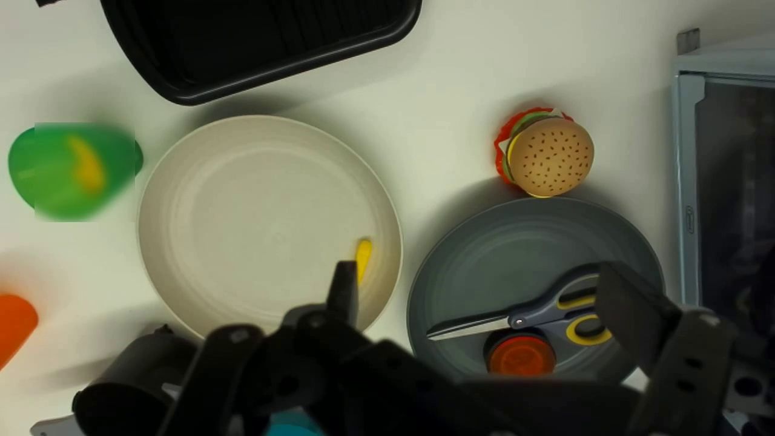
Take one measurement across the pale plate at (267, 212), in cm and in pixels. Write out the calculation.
Actual span ≈ 25.1 cm
Edge pixels: (137, 229), (397, 218)
Span in pixels = √((397 - 137)² + (229 - 218)²) = 260 px
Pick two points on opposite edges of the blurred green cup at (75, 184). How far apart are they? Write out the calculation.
Actual span ≈ 8.0 cm
Edge pixels: (75, 123), (75, 220)
Span in pixels = 220 - 123 = 97 px
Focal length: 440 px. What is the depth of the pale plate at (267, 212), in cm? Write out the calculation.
Distance = focal length × actual span / span in pixels = 440 × 25.1 / 260 = 42.5 cm
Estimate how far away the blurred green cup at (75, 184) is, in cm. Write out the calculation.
Distance = focal length × actual span / span in pixels = 440 × 8.0 / 97 = 36.3 cm
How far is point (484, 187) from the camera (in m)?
0.43
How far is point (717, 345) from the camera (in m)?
0.10
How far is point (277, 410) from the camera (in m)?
0.12
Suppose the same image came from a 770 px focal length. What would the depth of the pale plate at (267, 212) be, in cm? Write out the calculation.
Distance = focal length × actual span / span in pixels = 770 × 25.1 / 260 = 74.3 cm
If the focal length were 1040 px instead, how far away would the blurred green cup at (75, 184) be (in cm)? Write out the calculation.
Distance = focal length × actual span / span in pixels = 1040 × 8.0 / 97 = 85.8 cm
